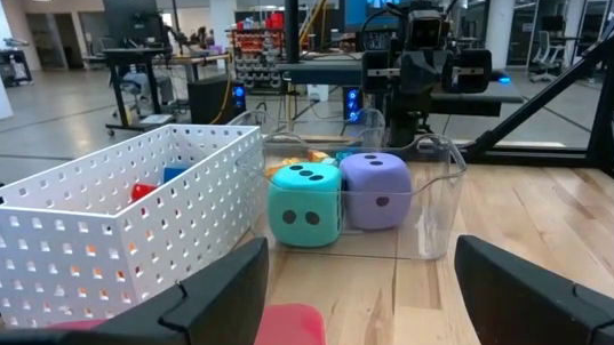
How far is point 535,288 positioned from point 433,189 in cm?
34.3

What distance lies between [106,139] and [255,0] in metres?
2.228

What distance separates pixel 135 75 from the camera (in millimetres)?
4294

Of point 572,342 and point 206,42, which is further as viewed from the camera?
point 206,42

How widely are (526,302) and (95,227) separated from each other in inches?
11.03

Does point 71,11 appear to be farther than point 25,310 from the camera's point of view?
Yes

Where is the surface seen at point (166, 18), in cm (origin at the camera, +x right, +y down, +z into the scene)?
(-161.6, -177.5, 443.7)

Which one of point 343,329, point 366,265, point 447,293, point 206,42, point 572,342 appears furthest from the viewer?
point 206,42

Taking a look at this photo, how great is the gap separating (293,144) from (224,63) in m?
3.813

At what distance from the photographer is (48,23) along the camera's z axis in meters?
4.920

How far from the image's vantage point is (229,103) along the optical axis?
15.007 ft

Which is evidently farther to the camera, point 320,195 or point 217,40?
point 217,40

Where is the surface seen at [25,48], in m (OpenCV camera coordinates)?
(-3.584, -1.582, 4.999)

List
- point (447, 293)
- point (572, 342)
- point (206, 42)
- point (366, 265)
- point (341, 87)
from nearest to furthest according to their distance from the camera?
point (572, 342)
point (447, 293)
point (366, 265)
point (341, 87)
point (206, 42)

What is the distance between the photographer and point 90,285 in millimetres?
296

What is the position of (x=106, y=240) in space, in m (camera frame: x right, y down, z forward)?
(-0.143, 0.049, 0.273)

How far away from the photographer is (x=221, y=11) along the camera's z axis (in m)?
4.289

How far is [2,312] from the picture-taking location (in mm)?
336

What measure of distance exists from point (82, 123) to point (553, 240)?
5390 mm

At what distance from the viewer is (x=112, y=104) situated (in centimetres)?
499.8

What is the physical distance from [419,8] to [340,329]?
48.8cm

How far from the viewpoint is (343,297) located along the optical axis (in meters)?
0.353

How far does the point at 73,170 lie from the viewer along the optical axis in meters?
0.397
